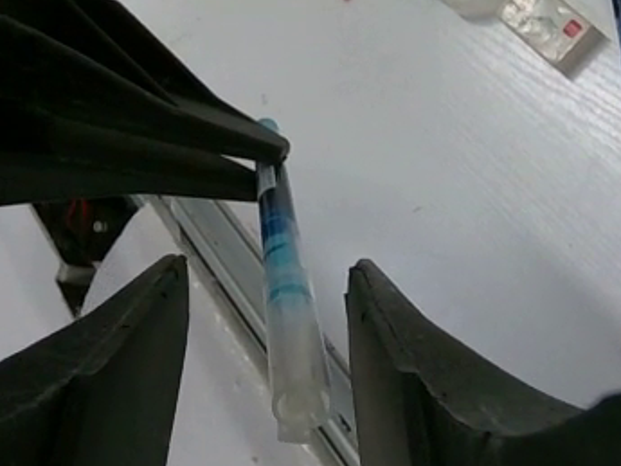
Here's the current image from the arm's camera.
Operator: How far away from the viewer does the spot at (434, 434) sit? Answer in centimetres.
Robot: Estimated at 6.3 cm.
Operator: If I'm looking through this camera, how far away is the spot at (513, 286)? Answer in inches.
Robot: The spot at (513, 286) sits about 16.2 in away.
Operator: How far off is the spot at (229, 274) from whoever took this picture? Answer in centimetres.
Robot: The spot at (229, 274) sits about 55.4 cm away.
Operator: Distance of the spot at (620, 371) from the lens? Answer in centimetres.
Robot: Approximately 37.4 cm.
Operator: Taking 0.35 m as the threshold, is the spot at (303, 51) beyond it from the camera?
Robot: yes
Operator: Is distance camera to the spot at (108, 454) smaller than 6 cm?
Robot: no
